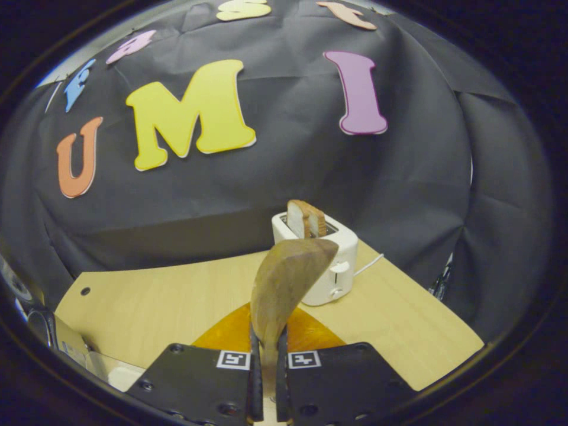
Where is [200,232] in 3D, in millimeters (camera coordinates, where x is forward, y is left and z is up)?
(522, 238, -59)

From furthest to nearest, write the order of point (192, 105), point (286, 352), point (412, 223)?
point (412, 223) > point (192, 105) > point (286, 352)

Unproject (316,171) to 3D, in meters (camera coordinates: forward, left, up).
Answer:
(0.498, -0.088, 0.126)

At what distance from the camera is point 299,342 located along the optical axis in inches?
3.04

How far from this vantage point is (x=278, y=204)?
0.52 meters

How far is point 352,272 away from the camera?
360 mm

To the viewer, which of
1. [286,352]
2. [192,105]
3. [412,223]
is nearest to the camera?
[286,352]

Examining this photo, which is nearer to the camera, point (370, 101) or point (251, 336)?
point (251, 336)

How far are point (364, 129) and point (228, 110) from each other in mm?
350

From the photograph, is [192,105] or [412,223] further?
[412,223]

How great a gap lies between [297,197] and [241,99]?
332mm

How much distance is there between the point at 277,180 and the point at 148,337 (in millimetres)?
538

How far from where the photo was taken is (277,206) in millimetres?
523

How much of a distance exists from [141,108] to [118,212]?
37.5 cm

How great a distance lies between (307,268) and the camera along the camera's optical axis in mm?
79

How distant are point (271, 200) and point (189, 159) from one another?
0.828 feet

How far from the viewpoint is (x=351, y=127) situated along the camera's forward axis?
441 millimetres

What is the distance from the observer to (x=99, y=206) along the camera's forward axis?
0.43 m

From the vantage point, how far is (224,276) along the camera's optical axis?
49.6 cm

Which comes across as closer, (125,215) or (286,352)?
(286,352)

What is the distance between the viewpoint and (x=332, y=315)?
1.110 feet

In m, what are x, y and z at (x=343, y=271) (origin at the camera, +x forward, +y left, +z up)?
(0.335, -0.113, -0.120)

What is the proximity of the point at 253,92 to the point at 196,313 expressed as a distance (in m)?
0.62
